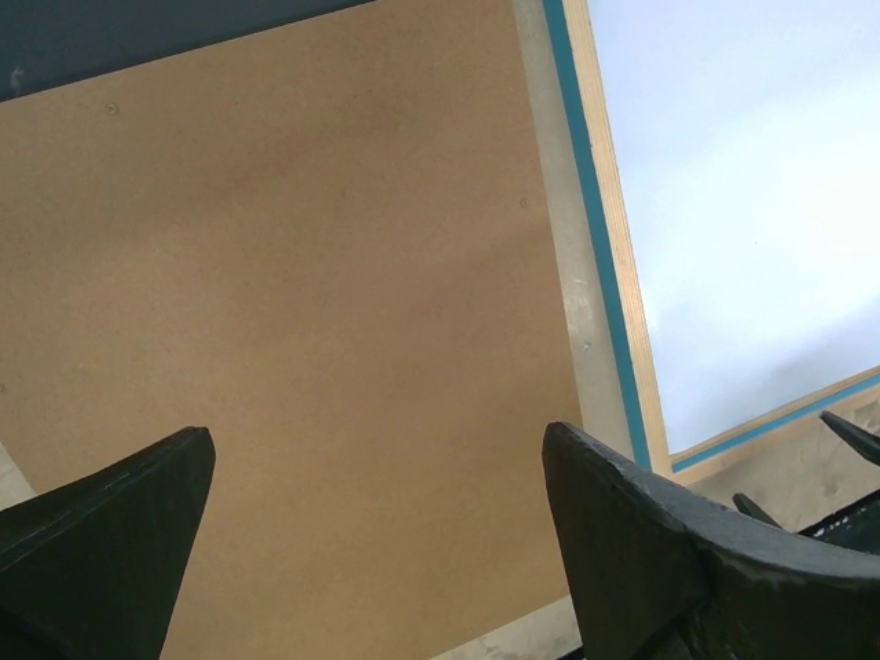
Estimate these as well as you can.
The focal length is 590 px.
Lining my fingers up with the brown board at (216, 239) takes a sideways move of three inches left.
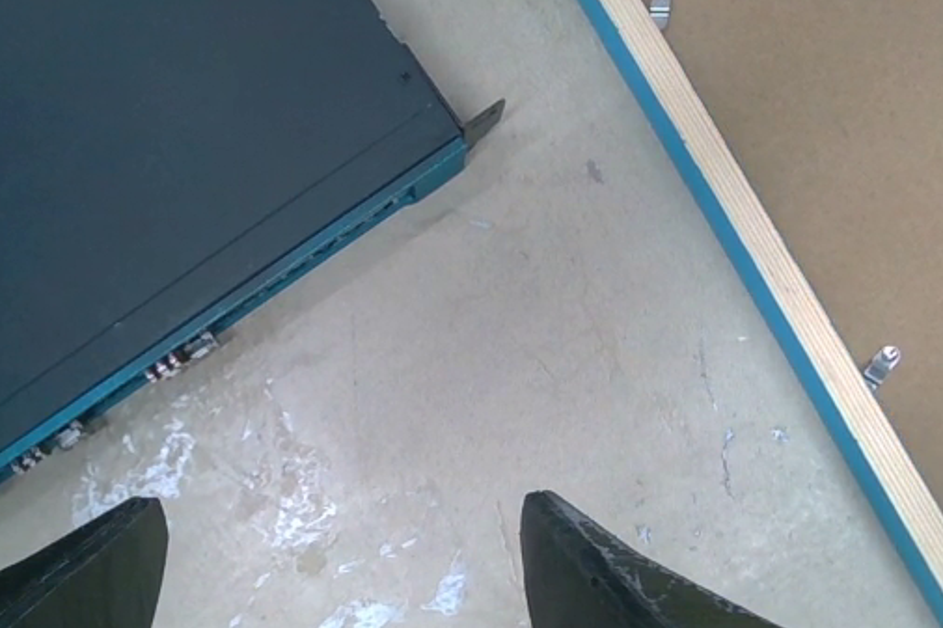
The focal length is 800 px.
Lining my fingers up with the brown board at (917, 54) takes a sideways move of nine inches right.
